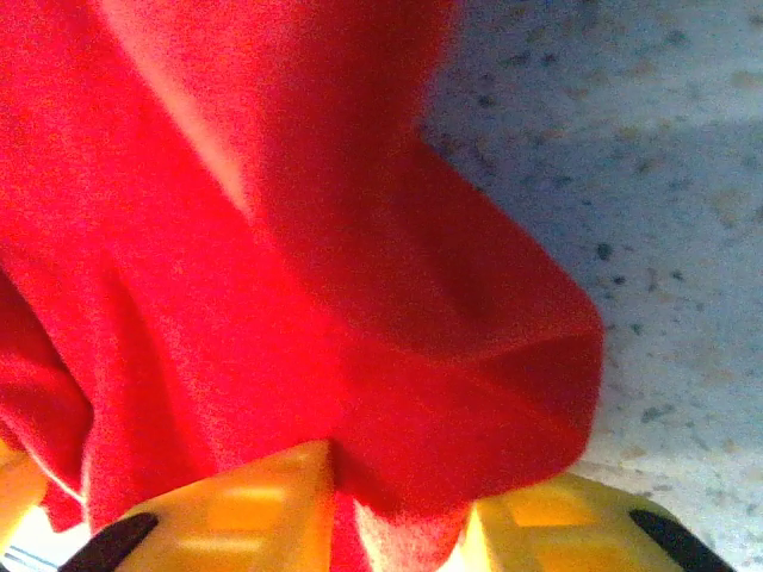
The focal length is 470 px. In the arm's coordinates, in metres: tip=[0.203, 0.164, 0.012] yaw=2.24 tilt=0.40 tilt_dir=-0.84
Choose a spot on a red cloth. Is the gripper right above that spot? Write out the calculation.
Red cloth: pixel (239, 238)
Where the gripper would land: (390, 464)
Offset right in the picture ≈ -0.037 m
Offset up in the picture ≈ 0.039 m
Picture right, in the arm's axes = (cos(yaw), sin(yaw)) = (cos(2.24), sin(2.24)) = (-0.620, 0.784)
Picture up, in the arm's axes = (-sin(yaw), cos(yaw)) = (-0.784, -0.620)
Move = offset right · picture right + offset up · picture up = -0.037 · (-0.620, 0.784) + 0.039 · (-0.784, -0.620) = (-0.008, -0.053) m
Goal = tip + move = (0.203, 0.164) + (-0.008, -0.053) = (0.195, 0.111) m
Distance to move = √((-0.008)² + (-0.053)²) = 0.054 m
Lined up (within 0.02 m)? 0.054 ≥ 0.02, so no
